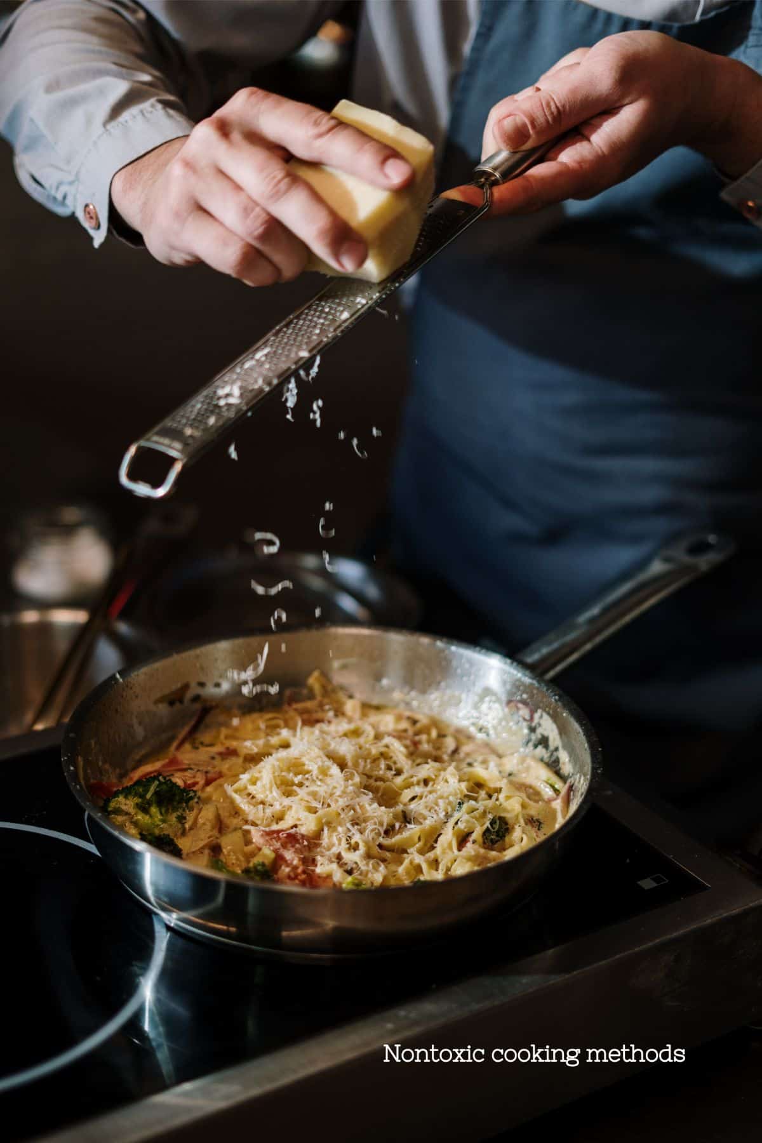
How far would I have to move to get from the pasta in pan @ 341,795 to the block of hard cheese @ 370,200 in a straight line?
27.8 cm
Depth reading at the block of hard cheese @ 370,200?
67.7 cm
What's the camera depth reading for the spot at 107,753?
78.8 cm
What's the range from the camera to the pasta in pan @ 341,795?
74.9 cm
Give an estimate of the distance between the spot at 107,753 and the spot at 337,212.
29.5 cm
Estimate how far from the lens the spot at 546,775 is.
80.3 cm
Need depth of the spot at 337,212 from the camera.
68.3 cm
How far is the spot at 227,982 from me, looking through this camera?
67.2 cm
